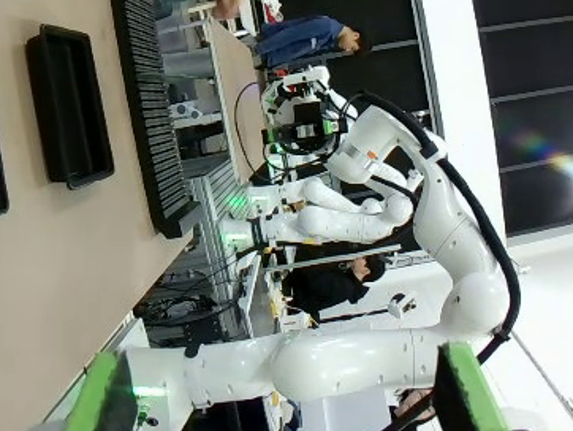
> Compared to point [322, 379], how much farther from the lens is point [478, 121]? Roughly is fine.
4.4 m
> I need to know: is point [127, 13] over 0.4 m from the camera? (yes/no)
yes
> Please report the distance between the lens and point [260, 251]. Roughly is fine.
2.2 m
> Give the depth of point [72, 198] relative to the camera. Roughly is fine.
0.7 m
